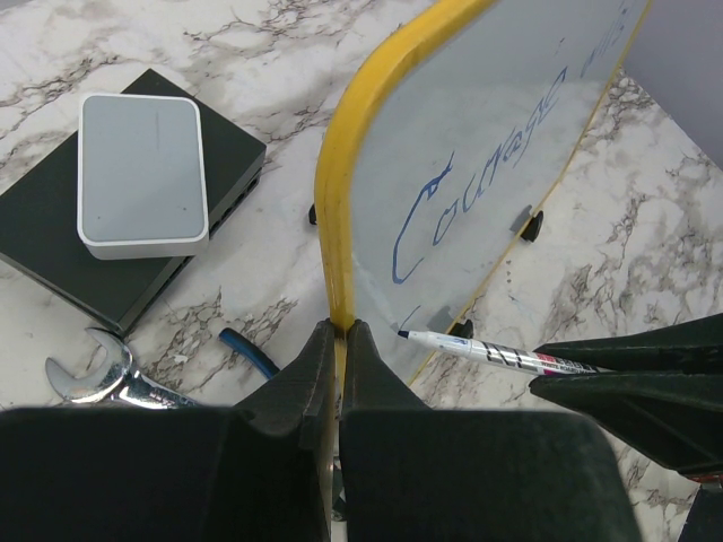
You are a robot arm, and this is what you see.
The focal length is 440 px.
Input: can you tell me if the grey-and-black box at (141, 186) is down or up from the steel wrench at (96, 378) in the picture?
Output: up
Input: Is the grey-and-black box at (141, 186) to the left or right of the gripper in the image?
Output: left
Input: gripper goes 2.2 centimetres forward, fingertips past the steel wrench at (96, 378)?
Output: no
